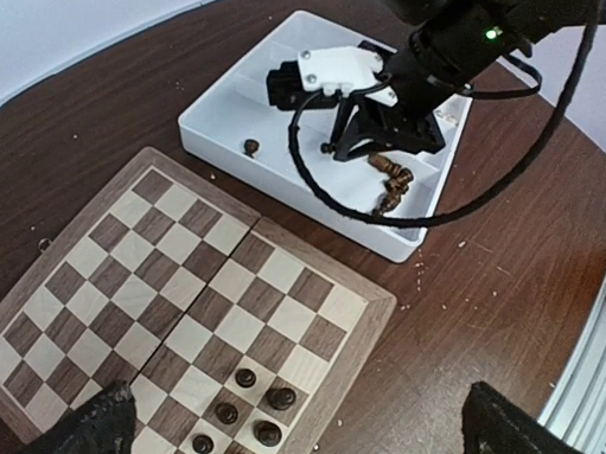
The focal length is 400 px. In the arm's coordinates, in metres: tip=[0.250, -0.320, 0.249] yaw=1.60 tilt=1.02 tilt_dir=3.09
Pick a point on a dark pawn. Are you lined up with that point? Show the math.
Dark pawn: pixel (281, 398)
Where the gripper would land if lowered vertically: (265, 428)
Gap right in the image ≈ 0.011 m
Gap up in the image ≈ 0.024 m
Image right, in the arm's axes = (cos(yaw), sin(yaw)) = (cos(1.60), sin(1.60)) = (-0.029, 1.000)
Image up, in the arm's axes = (-sin(yaw), cos(yaw)) = (-1.000, -0.029)
Move = gap right × image right + gap up × image up = 0.011 × (-0.029, 1.000) + 0.024 × (-1.000, -0.029) = (-0.024, 0.010) m
Target = tip + move = (0.250, -0.320) + (-0.024, 0.010) = (0.226, -0.310) m
Distance to move = √((-0.024)² + 0.010²) = 0.026 m
Lined up (within 0.02 m)? 0.026 ≥ 0.02, so no
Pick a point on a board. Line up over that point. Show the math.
Board: pixel (168, 291)
Where the gripper would land if lowered vertically: (265, 428)
Gap right in the image ≈ -0.084 m
Gap up in the image ≈ 0.106 m
Image right, in the arm's axes = (cos(yaw), sin(yaw)) = (cos(1.60), sin(1.60)) = (-0.029, 1.000)
Image up, in the arm's axes = (-sin(yaw), cos(yaw)) = (-1.000, -0.029)
Move = gap right × image right + gap up × image up = -0.084 × (-0.029, 1.000) + 0.106 × (-1.000, -0.029) = (-0.104, -0.087) m
Target = tip + move = (0.250, -0.320) + (-0.104, -0.087) = (0.146, -0.407) m
Distance to move = √((-0.104)² + (-0.087)²) = 0.136 m
Lined up to begin with (within 0.02 m)? 0.136 ≥ 0.02, so no
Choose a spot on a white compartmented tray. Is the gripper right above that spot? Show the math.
White compartmented tray: pixel (231, 113)
Where the gripper would land if lowered vertically: (265, 428)
Gap right in the image ≈ -0.052 m
Gap up in the image ≈ 0.332 m
Image right, in the arm's axes = (cos(yaw), sin(yaw)) = (cos(1.60), sin(1.60)) = (-0.029, 1.000)
Image up, in the arm's axes = (-sin(yaw), cos(yaw)) = (-1.000, -0.029)
Move = gap right × image right + gap up × image up = -0.052 × (-0.029, 1.000) + 0.332 × (-1.000, -0.029) = (-0.330, -0.062) m
Target = tip + move = (0.250, -0.320) + (-0.330, -0.062) = (-0.080, -0.382) m
Distance to move = √((-0.330)² + (-0.062)²) = 0.336 m
Lined up (within 0.02 m)? 0.336 ≥ 0.02, so no
